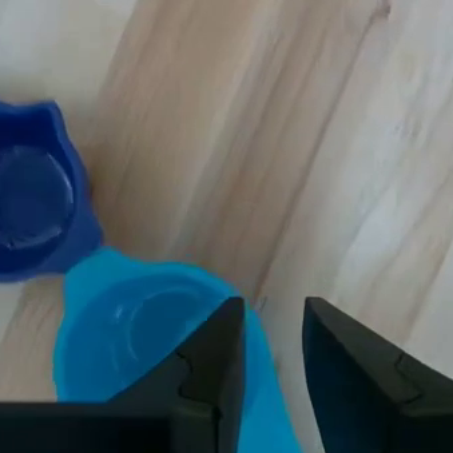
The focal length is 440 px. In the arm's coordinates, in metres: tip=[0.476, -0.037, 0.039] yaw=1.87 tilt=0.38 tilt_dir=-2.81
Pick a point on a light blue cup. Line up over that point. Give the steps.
Light blue cup: pixel (135, 333)
Going straight down, the gripper lands at: (268, 301)
Offset right in the picture ≈ -0.042 m
Offset up in the picture ≈ -0.008 m
Picture right, in the arm's axes = (cos(yaw), sin(yaw)) = (cos(1.87), sin(1.87)) = (-0.295, 0.956)
Picture up, in the arm's axes = (-sin(yaw), cos(yaw)) = (-0.956, -0.295)
Move = offset right × picture right + offset up × picture up = -0.042 × (-0.295, 0.956) + (-0.008) × (-0.956, -0.295) = (0.020, -0.038) m
New position = tip + move = (0.476, -0.037) + (0.020, -0.038) = (0.496, -0.075) m
Length of the move = √(0.020² + (-0.038)²) = 0.043 m
Already lined up (within 0.02 m)? 0.043 ≥ 0.02, so no
